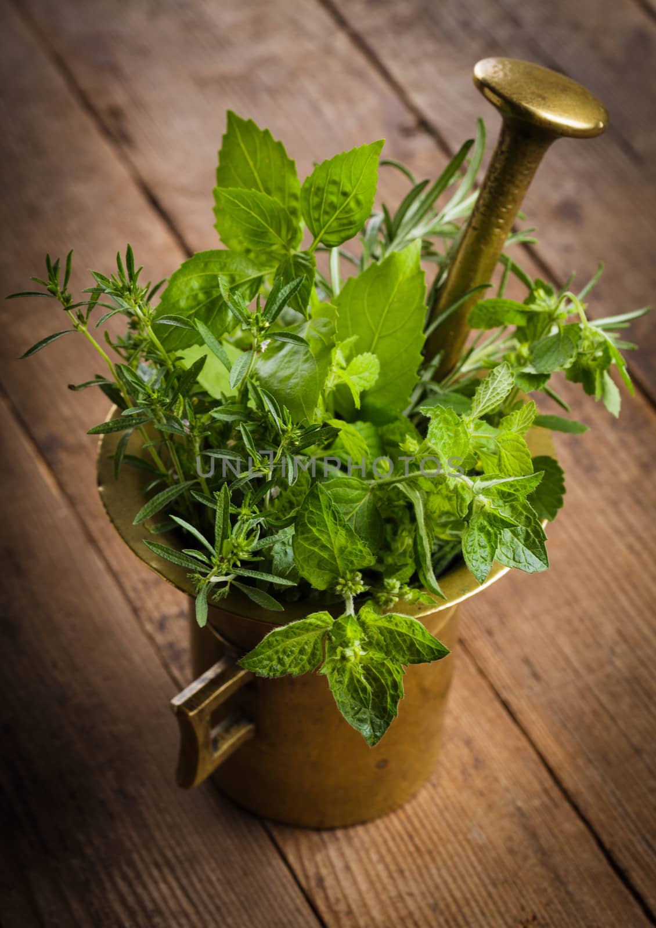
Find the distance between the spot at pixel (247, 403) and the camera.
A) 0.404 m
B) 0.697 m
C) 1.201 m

A

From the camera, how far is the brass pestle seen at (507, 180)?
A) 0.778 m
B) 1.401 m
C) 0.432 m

C

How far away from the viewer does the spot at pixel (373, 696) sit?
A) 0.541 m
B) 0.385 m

B

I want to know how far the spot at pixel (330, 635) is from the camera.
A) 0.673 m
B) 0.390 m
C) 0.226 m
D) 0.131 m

B

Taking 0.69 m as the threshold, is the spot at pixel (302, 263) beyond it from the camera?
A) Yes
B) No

B

